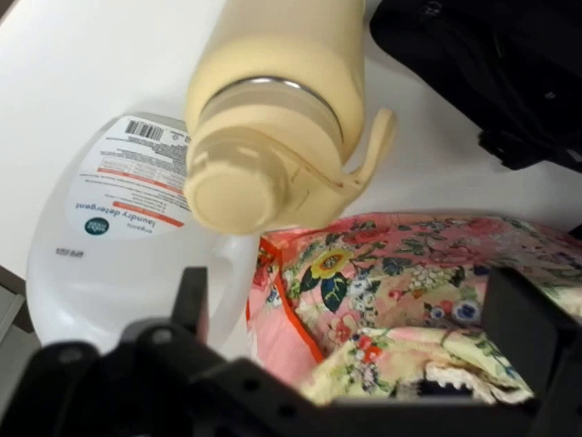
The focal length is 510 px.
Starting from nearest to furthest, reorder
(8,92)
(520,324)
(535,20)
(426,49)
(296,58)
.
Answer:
(520,324)
(296,58)
(535,20)
(426,49)
(8,92)

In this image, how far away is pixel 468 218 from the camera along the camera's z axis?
510 mm

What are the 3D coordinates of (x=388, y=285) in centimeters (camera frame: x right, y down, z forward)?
(7.8, 5.4, 42.2)

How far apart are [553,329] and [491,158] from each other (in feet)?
1.30

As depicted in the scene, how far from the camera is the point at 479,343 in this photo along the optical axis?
324 millimetres

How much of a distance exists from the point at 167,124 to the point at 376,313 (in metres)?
0.25

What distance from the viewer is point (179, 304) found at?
0.426ft

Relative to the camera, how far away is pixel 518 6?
34.8cm

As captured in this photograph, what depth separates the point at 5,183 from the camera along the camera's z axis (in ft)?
1.86

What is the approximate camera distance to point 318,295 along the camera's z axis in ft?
1.55

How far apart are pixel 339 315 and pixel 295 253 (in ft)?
0.36

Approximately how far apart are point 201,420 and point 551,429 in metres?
0.06

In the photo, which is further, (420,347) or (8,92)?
(8,92)

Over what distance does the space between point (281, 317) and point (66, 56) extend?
0.32 meters

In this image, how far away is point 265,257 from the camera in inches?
23.60

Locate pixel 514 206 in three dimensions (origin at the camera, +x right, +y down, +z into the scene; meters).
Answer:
(0.224, -0.011, 0.537)

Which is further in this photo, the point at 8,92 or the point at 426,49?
the point at 8,92

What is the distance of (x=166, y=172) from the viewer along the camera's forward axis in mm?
427

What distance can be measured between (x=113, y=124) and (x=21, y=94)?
0.11 metres

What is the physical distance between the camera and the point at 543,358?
0.439ft

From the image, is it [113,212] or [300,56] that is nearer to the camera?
[300,56]

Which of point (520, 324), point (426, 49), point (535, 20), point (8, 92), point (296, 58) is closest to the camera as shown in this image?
point (520, 324)

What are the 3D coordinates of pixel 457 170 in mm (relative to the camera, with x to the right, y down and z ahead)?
(160, -46, 511)
